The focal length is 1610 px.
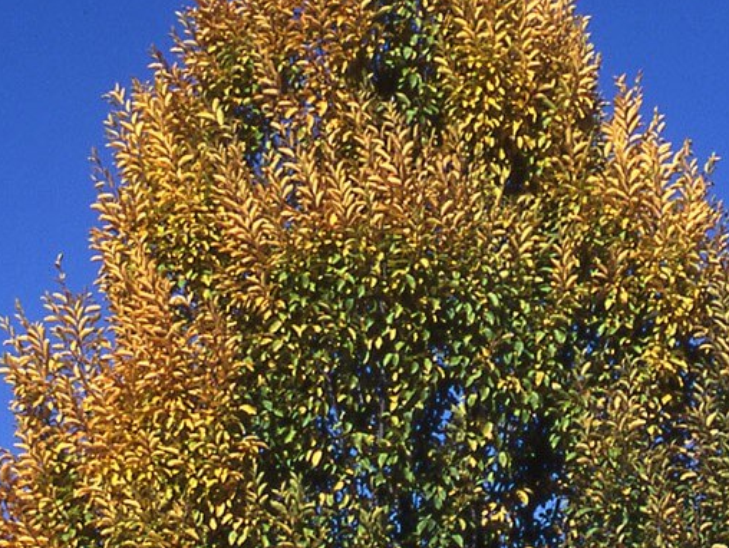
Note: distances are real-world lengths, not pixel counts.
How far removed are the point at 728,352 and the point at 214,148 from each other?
7.47 m

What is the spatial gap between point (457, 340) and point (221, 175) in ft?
12.4

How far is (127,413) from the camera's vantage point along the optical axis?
20443 mm

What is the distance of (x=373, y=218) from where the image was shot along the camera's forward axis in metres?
19.7

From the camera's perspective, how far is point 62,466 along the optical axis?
2115cm

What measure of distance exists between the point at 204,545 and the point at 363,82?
274 inches

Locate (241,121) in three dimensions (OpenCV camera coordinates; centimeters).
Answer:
(-174, -217, 2316)

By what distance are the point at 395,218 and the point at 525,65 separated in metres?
3.29

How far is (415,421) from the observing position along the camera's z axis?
20.5 metres

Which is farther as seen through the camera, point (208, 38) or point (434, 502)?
point (208, 38)

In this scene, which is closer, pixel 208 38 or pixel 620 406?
pixel 620 406

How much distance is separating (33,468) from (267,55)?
641cm

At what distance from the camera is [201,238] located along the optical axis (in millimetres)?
21359

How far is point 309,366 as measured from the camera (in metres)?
19.9

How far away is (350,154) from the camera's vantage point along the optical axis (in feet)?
71.6

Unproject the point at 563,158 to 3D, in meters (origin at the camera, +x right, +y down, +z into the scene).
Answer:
(2.66, -1.55, 21.53)

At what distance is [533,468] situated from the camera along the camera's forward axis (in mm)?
20829

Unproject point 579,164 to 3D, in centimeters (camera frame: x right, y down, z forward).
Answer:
(287, -147, 2145)

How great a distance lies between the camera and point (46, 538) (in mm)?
20826

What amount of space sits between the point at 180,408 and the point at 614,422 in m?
5.33
